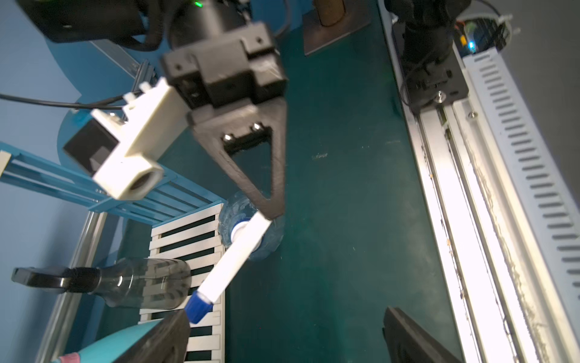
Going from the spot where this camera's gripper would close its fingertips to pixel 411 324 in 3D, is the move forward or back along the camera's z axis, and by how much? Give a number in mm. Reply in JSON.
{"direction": "back", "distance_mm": 21}

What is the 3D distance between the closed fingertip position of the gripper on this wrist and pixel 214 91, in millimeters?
118

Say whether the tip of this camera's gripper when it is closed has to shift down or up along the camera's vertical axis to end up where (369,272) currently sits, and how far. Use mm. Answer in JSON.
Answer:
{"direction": "down", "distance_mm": 47}

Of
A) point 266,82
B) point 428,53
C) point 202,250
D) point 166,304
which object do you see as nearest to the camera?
point 266,82

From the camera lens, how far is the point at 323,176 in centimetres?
35.0

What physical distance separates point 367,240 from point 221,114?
249 mm

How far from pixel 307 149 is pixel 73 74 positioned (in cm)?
62.3

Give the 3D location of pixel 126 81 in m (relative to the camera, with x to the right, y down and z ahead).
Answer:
(-0.485, -0.326, 0.614)

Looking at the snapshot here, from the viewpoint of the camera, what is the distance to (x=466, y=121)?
28.5 centimetres

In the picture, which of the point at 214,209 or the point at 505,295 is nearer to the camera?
the point at 505,295

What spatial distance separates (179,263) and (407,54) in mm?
501

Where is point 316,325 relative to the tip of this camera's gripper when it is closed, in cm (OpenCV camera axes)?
(4.2, 11.7, 18.6)

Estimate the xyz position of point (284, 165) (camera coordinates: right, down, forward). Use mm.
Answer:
(-1, -20, 143)

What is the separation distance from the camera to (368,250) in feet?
0.935

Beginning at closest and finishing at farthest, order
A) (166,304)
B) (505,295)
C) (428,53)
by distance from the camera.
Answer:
1. (505,295)
2. (428,53)
3. (166,304)

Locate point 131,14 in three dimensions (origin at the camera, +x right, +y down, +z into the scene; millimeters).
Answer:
(-99, -109, 130)

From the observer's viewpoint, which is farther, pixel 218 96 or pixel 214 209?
pixel 214 209

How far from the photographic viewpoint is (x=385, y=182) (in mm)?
305

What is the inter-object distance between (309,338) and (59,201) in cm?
60.3

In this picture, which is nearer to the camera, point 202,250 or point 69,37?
point 69,37

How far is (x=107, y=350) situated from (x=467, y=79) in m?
0.599

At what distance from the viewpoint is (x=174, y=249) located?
41.8cm

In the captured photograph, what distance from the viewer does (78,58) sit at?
0.520m

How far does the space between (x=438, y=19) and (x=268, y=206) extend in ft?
1.030

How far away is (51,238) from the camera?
44.2 centimetres

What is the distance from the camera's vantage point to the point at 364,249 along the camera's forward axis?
11.36 inches

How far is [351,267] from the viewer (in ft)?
0.944
